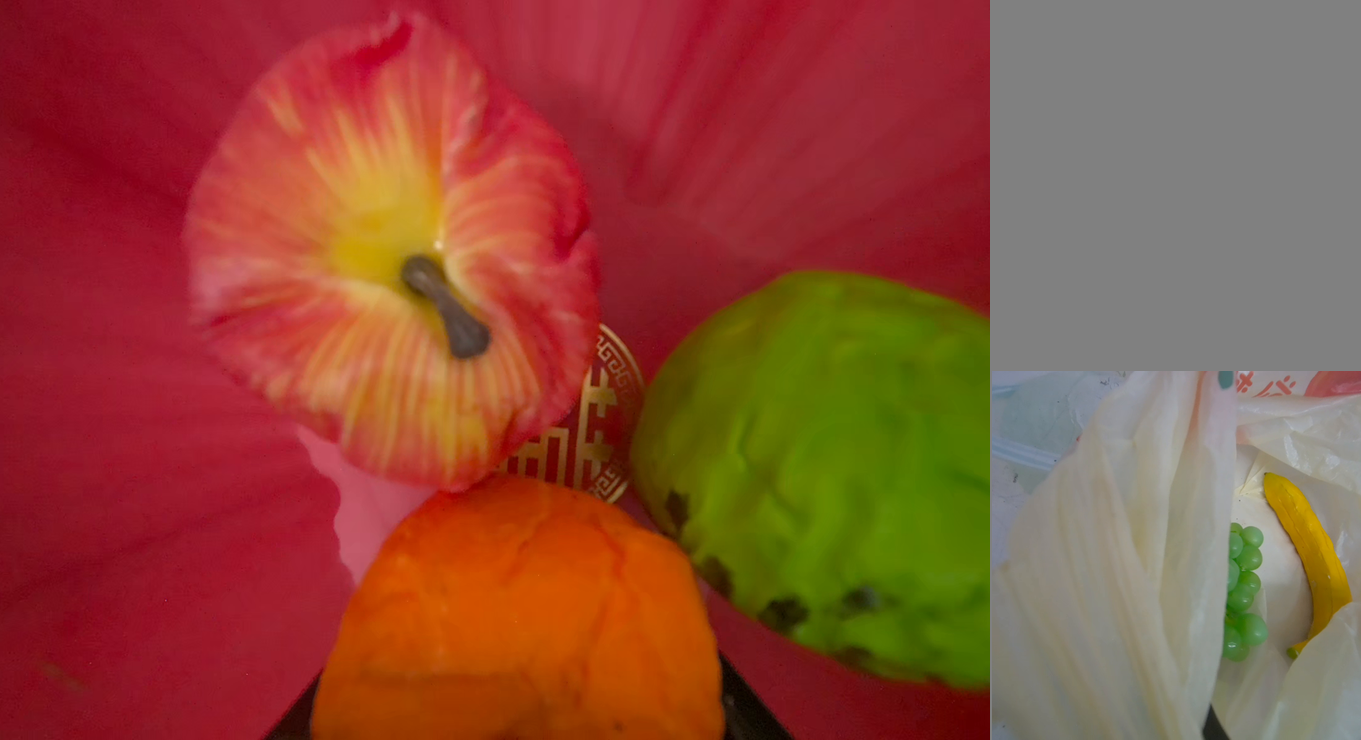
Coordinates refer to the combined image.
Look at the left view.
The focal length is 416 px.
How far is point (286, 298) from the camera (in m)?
0.05
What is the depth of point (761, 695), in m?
0.11
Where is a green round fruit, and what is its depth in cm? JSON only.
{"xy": [857, 474], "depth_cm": 5.7}
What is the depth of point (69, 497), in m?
0.09
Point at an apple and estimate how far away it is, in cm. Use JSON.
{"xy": [387, 256], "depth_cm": 5.2}
